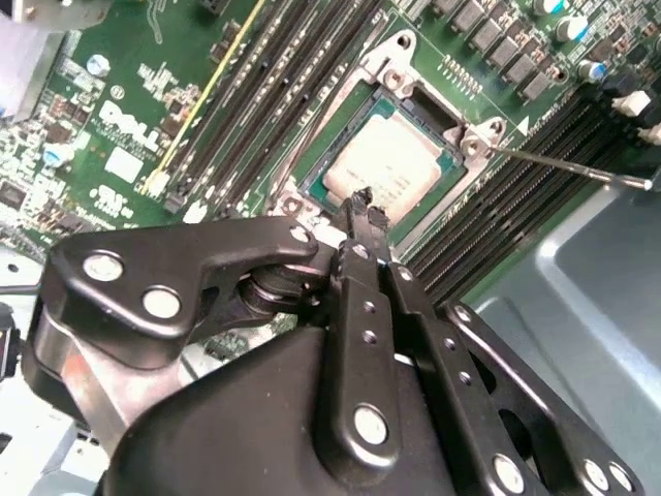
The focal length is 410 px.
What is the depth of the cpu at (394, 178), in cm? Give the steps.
Actual size ≈ 4.3 cm
Edge pixels: (349, 142), (421, 199)
Size in the image = √((421 - 349)² + (199 - 142)²) = 92 px
Depth = focal length × actual size / size in the image = 410 × 4.3 / 92 = 19.2 cm
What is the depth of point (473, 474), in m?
0.065
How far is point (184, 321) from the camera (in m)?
0.068
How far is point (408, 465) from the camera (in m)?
0.067
